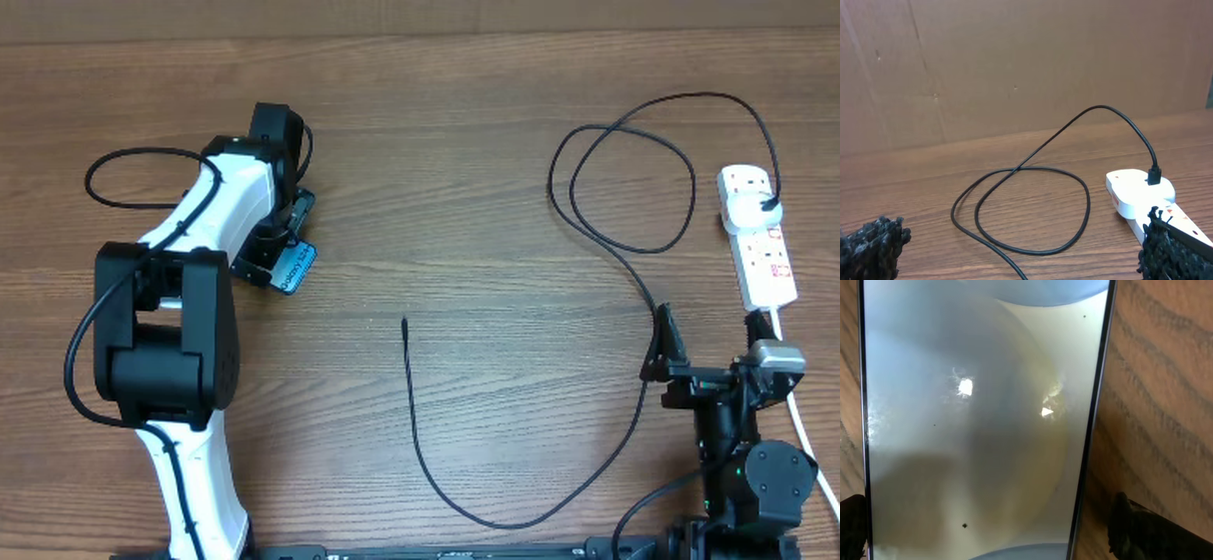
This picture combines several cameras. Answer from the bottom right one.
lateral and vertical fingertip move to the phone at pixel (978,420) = left by 4mm, up by 34mm
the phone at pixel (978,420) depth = 87mm
